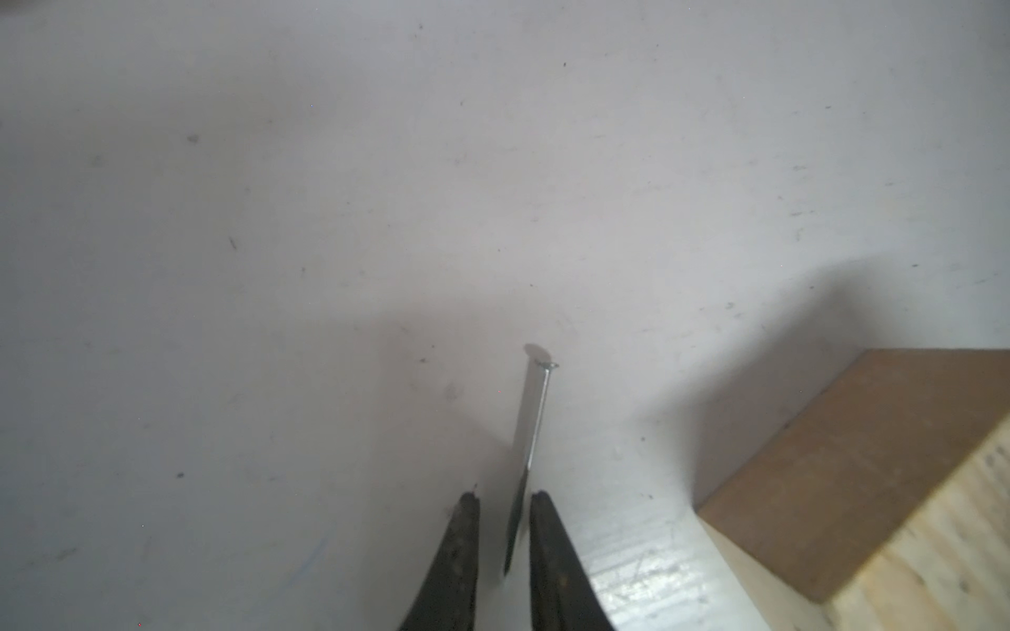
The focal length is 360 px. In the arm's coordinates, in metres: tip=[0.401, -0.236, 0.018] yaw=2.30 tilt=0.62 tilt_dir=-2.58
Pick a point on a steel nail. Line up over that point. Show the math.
Steel nail: pixel (538, 423)
Spot straight below the gripper: (500, 501)
Offset right in the picture ≈ 0.011 m
Offset up in the picture ≈ 0.020 m
Picture right, in the arm's axes = (cos(yaw), sin(yaw)) = (cos(2.30), sin(2.30)) = (-0.666, 0.746)
Picture up, in the arm's axes = (-sin(yaw), cos(yaw)) = (-0.746, -0.666)
Move = offset right × picture right + offset up × picture up = 0.011 × (-0.666, 0.746) + 0.020 × (-0.746, -0.666) = (-0.022, -0.005) m
Target = tip + move = (0.401, -0.236) + (-0.022, -0.005) = (0.379, -0.241) m
Distance to move = √((-0.022)² + (-0.005)²) = 0.023 m
Lined up before the move (within 0.02 m)? 0.023 ≥ 0.02, so no
